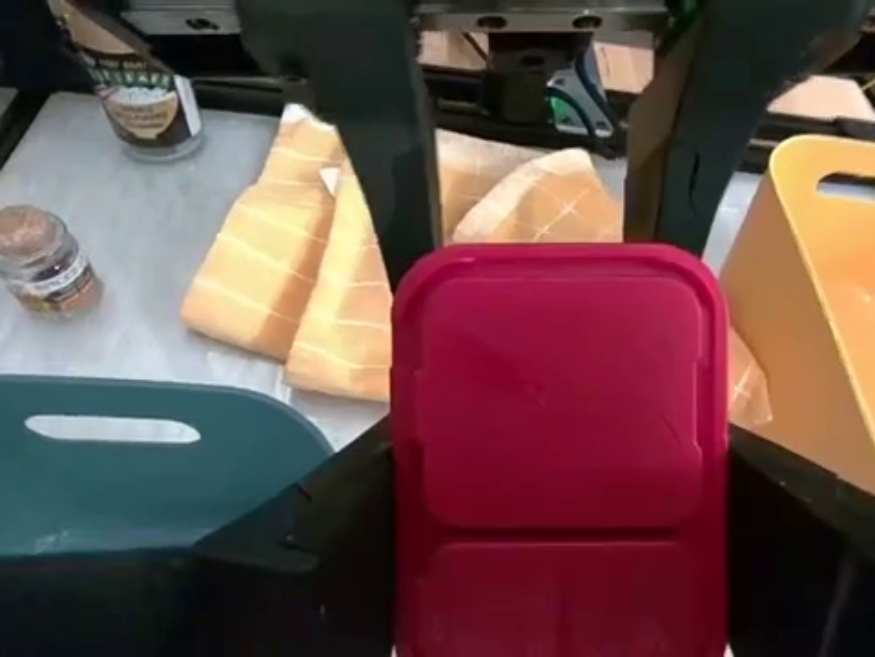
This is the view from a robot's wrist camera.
the spice jar at column 31, row 252 grip opening (m) ... 0.04
the spice jar at column 31, row 252 depth (m) ... 0.30
